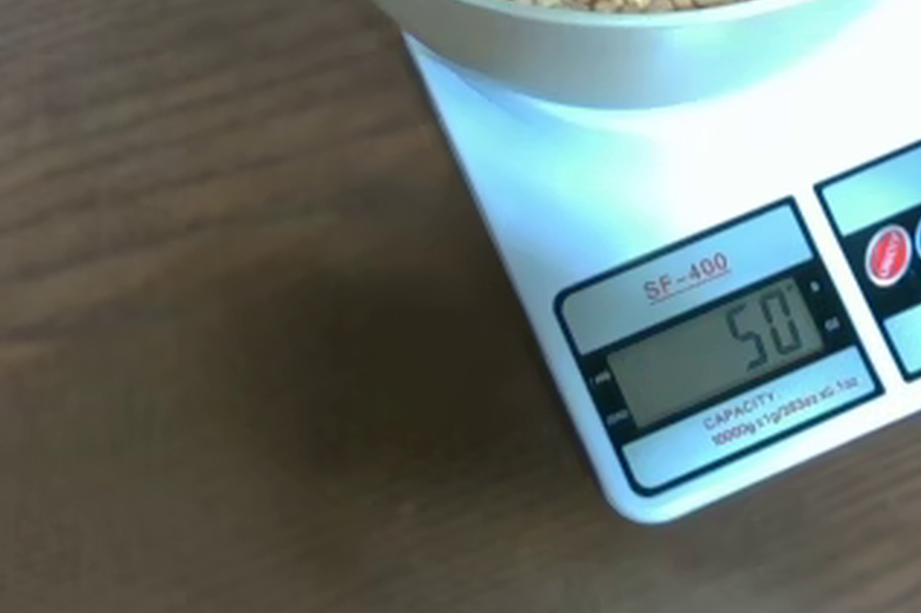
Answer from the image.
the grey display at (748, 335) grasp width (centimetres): 2
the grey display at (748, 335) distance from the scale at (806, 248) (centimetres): 3
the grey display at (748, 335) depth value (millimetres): 234
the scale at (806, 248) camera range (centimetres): 24
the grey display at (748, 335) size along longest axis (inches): 2
